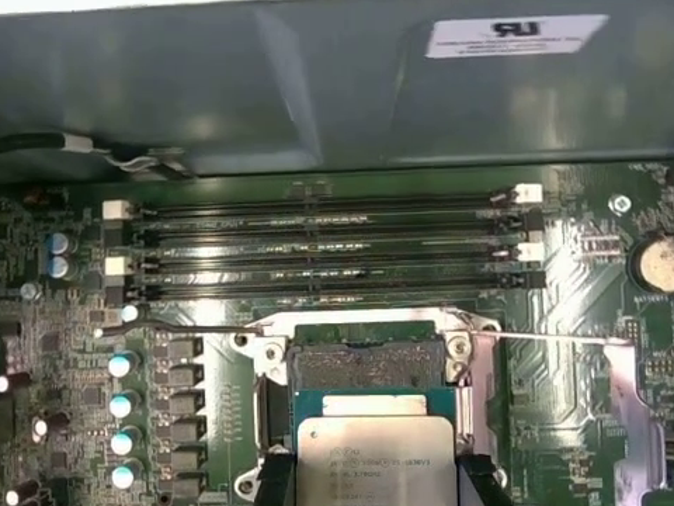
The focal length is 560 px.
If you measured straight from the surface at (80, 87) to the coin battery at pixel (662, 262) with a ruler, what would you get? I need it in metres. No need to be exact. About 0.20 meters
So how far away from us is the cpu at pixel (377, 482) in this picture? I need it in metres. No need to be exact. About 0.15 meters
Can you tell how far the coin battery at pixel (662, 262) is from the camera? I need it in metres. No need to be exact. About 0.20 meters
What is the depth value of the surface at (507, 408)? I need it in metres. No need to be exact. About 0.21 meters
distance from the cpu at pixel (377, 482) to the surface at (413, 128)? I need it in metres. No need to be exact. About 0.10 meters
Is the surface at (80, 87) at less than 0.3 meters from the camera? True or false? True
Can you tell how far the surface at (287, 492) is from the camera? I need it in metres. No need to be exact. About 0.13 meters
